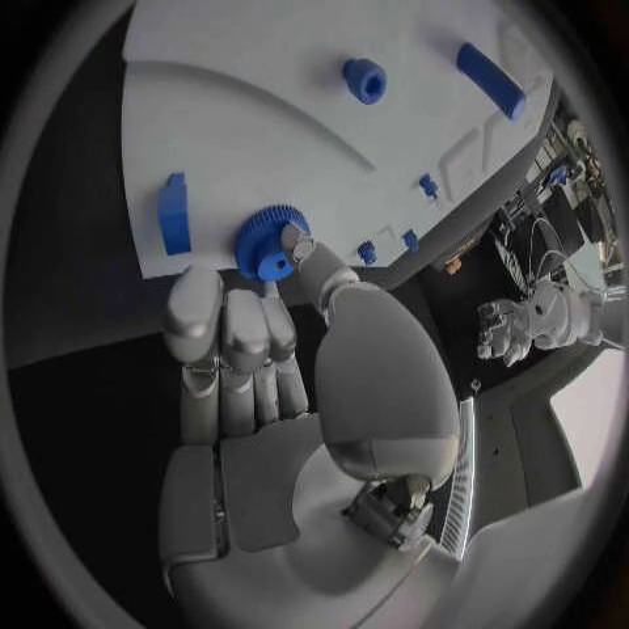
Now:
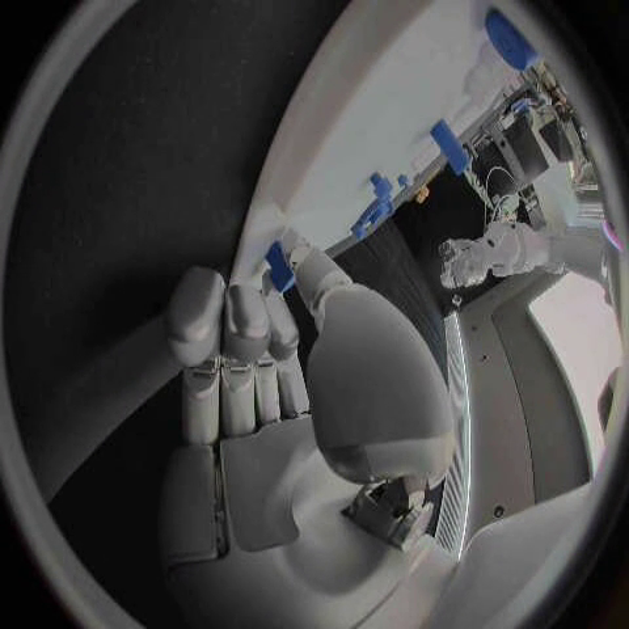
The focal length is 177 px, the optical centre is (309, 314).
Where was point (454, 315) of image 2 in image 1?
[470, 400]
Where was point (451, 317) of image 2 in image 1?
[467, 402]
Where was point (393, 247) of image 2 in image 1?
[417, 315]
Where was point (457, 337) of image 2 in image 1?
[471, 424]
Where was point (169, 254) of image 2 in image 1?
moved
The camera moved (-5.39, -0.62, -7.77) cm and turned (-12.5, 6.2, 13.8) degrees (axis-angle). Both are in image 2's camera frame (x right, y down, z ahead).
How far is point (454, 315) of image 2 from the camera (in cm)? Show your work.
In image 1: (470, 400)
Lens distortion: too large to triangulate
Depth ≈ 228.2 cm
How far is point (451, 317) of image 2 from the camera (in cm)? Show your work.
In image 1: (467, 402)
Lens distortion: too large to triangulate
Depth ≈ 227.8 cm
